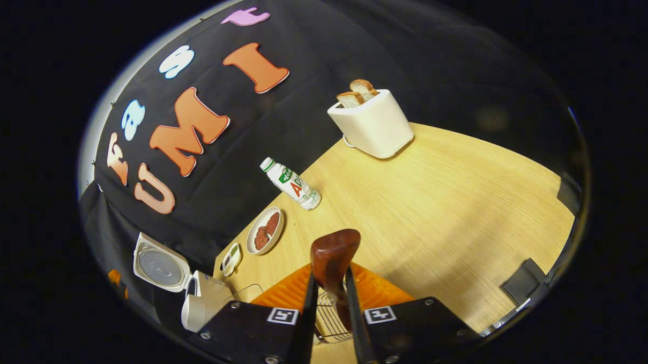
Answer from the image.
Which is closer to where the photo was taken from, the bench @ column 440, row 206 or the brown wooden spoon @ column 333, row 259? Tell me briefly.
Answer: The brown wooden spoon sits closer.
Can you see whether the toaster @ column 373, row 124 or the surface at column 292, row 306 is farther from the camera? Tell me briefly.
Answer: Looks like the toaster @ column 373, row 124.
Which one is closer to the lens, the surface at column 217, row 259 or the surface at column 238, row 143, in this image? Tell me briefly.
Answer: It looks like the surface at column 238, row 143 is nearer.
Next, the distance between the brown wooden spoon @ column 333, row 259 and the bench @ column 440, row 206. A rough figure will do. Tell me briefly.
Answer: Best guess: 0.23 metres.
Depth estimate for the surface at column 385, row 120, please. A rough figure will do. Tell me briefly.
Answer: It's about 0.32 metres away.
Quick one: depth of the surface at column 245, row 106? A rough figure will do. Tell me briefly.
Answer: The surface at column 245, row 106 sits about 0.57 metres away.
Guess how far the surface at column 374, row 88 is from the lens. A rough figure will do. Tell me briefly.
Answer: It's roughly 0.65 metres from the lens.
